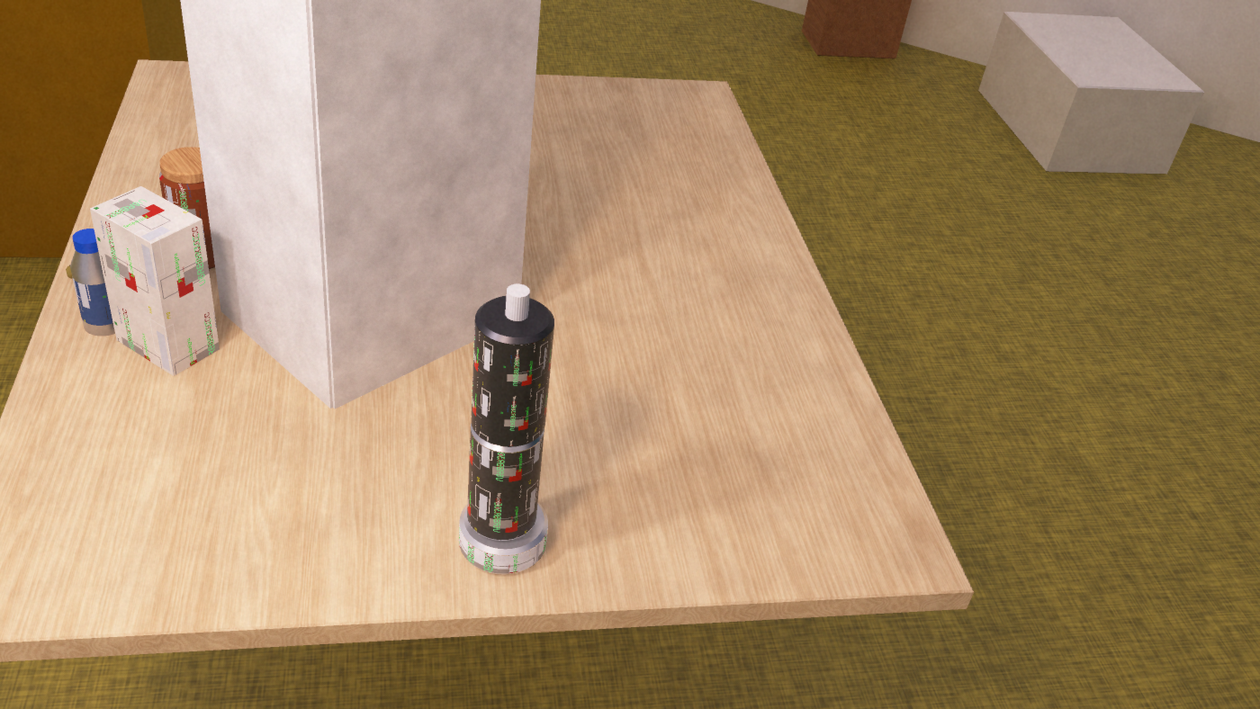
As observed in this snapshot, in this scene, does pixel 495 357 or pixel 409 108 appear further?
pixel 409 108

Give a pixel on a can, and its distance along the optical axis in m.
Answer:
(511,373), 0.961 m

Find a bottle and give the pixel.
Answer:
[91, 284]

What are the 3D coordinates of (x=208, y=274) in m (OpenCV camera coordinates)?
(-0.452, -0.085, 1.249)

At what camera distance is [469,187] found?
123.6cm

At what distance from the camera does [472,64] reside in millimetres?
1149

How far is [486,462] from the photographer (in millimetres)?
1031

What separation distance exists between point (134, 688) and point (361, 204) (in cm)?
97.6

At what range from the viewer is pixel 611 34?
3.74m

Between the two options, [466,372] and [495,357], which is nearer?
[495,357]

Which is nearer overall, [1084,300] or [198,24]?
[198,24]

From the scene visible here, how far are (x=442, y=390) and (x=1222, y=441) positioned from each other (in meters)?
1.87

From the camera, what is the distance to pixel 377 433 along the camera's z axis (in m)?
1.24

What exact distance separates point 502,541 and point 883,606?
0.38 metres

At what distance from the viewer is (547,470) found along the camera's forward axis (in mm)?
1224

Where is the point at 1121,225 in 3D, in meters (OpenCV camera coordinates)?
(1.327, -0.348, 3.140)

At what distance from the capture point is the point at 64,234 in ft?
8.06

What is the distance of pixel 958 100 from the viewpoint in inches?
143.63

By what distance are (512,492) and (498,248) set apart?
0.37 metres
